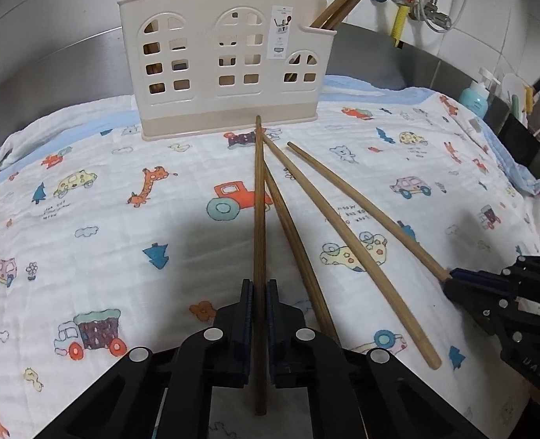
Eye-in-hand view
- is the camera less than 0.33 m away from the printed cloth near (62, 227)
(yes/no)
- Yes.
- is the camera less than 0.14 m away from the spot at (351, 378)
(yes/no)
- Yes.
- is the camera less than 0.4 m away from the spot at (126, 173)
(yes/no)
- Yes.
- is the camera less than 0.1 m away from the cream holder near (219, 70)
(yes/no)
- No.
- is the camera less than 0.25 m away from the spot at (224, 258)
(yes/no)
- Yes.
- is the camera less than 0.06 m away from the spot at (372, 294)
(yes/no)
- No.
